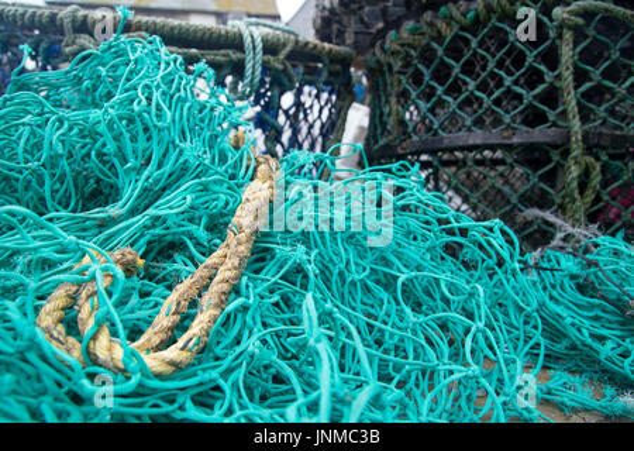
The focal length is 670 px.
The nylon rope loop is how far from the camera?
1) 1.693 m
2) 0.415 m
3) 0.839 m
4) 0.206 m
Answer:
3
